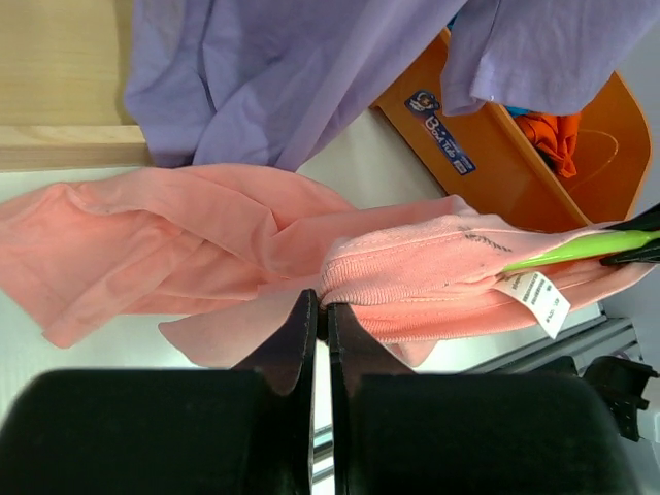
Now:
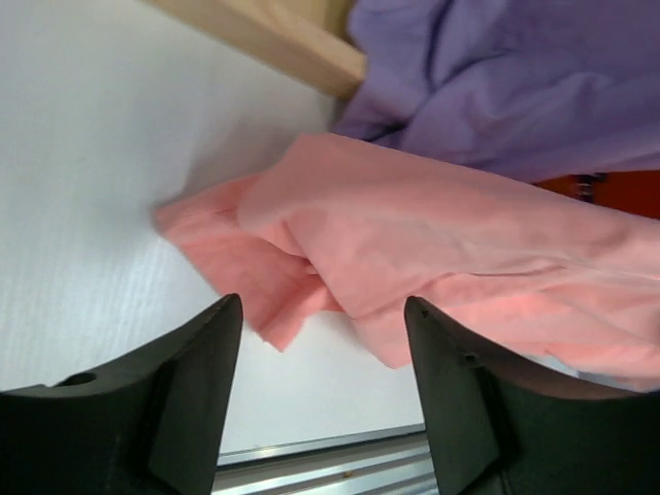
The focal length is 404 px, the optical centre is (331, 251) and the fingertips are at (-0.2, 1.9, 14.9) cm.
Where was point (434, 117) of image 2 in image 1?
[222, 136]
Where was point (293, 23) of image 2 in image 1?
[62, 133]
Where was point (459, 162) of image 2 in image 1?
[262, 159]
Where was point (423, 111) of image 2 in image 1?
[204, 137]
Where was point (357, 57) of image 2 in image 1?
[132, 129]
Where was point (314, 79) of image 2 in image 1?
[121, 160]
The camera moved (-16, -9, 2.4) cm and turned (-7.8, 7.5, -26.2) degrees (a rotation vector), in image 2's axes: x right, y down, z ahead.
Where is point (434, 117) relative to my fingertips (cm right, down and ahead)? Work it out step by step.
Match in image 1: (222, 136)
Lens distortion: small
With the camera's turn undone = (222, 136) rotated by (7.8, -7.5, 26.2) degrees = (239, 17)
Shift in x = 239 - 434 = -195 px
Pixels from centre = 239 - 331 = -92 px
Depth = (focal length * move right - pixels from centre * move ahead) / shift = (404 * (-16) - (-92) * 2.4) / (-195) = (-6464 - (-220.8)) / (-195) = -6243.2 / (-195) = 32.0 cm
Right of the camera = (x - centre x) * depth / focal length = (434 - 331) * 32.0 / 404 = 8.2 cm
Down from the camera = (y - centre y) * depth / focal length = (117 - 251) * 32.0 / 404 = -10.6 cm
From the fingertips = (right, down, depth) - fingertips = (8.2, -10.6, 32.0) - (-0.2, 1.9, 14.9) = (8.4, -12.5, 17.1) cm
Would the fingertips close on that exact spot? no
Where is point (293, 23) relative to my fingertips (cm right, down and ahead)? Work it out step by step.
Match in image 1: (62, 133)
Lens distortion: small
With the camera's turn undone = (62, 133) rotated by (7.8, -7.5, 26.2) degrees = (66, -85)
Shift in x = 66 - 293 = -227 px
Pixels from centre = 66 - 331 = -265 px
Depth = (focal length * move right - pixels from centre * move ahead) / shift = (404 * (-16) - (-265) * 2.4) / (-227) = (-6464 - (-636)) / (-227) = -5828 / (-227) = 25.7 cm
Right of the camera ~ -2.4 cm
Down from the camera ~ -14.7 cm
From the fingertips = (right, down, depth) - fingertips = (-2.4, -14.7, 25.7) - (-0.2, 1.9, 14.9) = (-2.2, -16.6, 10.8) cm
Would the fingertips close on that exact spot? no
